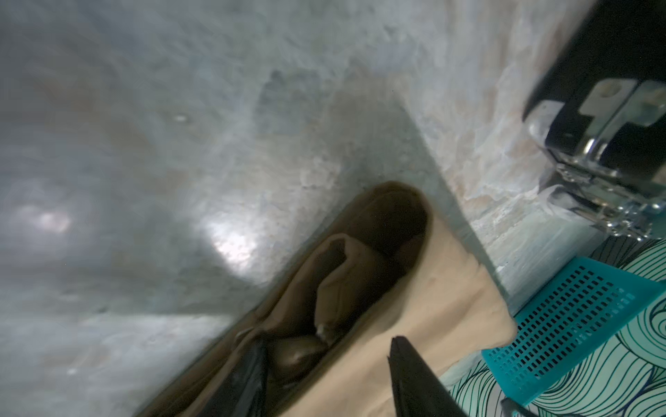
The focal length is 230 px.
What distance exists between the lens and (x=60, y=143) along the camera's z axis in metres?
0.045

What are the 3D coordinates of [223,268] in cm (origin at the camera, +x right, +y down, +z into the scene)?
(-3.6, 1.8, 7.9)

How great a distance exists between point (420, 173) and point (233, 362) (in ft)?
0.331

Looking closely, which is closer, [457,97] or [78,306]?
[78,306]

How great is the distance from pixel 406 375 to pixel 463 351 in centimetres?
20.9

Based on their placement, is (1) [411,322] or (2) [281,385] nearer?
(2) [281,385]

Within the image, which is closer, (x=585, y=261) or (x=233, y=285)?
(x=233, y=285)

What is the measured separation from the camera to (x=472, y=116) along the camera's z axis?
96 millimetres

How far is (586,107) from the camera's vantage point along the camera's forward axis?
92 mm

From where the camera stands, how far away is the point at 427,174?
4.06 inches

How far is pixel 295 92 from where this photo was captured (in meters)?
0.060

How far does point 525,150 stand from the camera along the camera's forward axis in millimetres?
132

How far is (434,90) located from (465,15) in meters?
0.020

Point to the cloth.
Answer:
[432, 313]

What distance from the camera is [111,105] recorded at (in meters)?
0.046

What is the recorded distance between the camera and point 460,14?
0.230ft

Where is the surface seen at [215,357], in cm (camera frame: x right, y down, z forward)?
(-4.6, 5.6, 9.5)

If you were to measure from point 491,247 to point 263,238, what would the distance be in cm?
19.3
